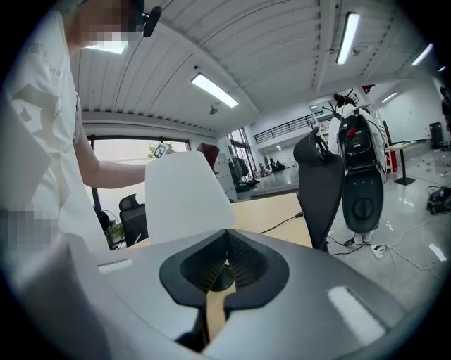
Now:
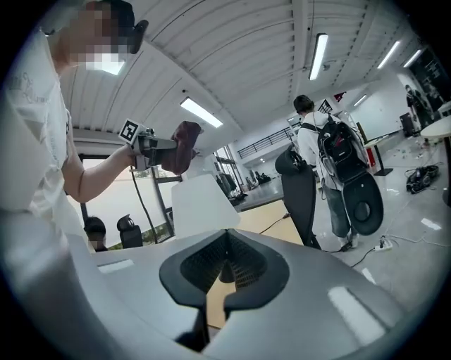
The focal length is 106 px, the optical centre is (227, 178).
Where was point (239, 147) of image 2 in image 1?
[256, 131]
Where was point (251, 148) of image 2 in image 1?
[268, 133]
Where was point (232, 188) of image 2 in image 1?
[244, 173]
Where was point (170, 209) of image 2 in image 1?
hidden
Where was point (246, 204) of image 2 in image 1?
[257, 191]
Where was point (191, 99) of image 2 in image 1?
[203, 75]
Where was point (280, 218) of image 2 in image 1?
[292, 217]
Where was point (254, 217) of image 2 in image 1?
[261, 208]
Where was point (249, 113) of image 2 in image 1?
[268, 94]
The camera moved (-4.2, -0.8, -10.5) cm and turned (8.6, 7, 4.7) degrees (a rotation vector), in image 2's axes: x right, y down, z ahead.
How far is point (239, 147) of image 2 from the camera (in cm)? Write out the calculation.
In image 1: (256, 131)
Lens distortion: small
With the camera's turn undone = (256, 131) rotated by (-8.6, -7, -4.7) degrees = (238, 148)
Parallax in x = 238 - 239 = -1 px, too small to triangulate
Depth by eye ≈ 567.8 cm
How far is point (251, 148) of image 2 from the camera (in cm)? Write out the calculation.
In image 1: (268, 133)
Lens distortion: small
With the camera's turn undone = (268, 133) rotated by (-8.6, -7, -4.7) degrees = (249, 150)
Parallax in x = 249 - 251 = -2 px, too small to triangulate
Depth by eye ≈ 552.2 cm
